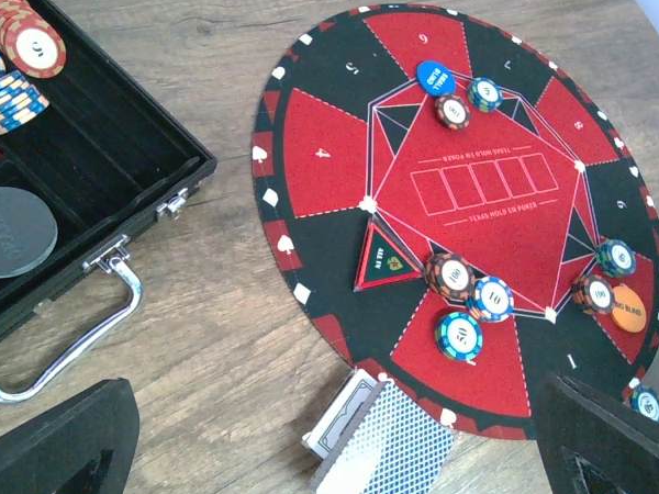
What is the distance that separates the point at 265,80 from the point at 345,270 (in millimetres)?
195

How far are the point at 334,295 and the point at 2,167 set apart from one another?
0.810 ft

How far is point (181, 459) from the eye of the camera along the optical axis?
0.896 feet

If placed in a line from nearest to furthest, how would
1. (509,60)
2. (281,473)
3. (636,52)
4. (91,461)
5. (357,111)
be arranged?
(91,461) < (281,473) < (357,111) < (509,60) < (636,52)

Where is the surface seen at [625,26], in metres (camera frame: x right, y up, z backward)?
(0.464, 0.345, -0.662)

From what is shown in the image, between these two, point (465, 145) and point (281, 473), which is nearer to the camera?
point (281, 473)

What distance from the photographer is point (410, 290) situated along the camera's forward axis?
1.208ft

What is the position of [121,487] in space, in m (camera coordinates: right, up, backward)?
(-0.043, -0.050, -0.088)

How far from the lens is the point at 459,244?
0.403 metres

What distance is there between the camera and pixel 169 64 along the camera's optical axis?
0.375m

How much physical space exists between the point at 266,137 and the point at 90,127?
136 mm

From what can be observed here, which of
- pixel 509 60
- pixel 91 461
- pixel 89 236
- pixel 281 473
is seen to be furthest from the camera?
pixel 509 60

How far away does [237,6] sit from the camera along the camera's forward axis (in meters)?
0.424

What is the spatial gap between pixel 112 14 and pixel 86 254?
0.782 ft

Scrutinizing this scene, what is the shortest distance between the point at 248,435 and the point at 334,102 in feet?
0.986

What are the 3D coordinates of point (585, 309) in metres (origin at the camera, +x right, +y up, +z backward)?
(0.253, -0.061, -0.419)

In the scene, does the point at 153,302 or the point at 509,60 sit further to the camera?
the point at 509,60

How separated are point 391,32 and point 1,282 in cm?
43.4

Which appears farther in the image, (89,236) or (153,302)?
(153,302)

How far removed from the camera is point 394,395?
290mm

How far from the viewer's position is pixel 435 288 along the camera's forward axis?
0.369 meters

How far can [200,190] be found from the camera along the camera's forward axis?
341 millimetres

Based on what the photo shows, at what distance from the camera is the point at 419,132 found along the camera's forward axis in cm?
43.7
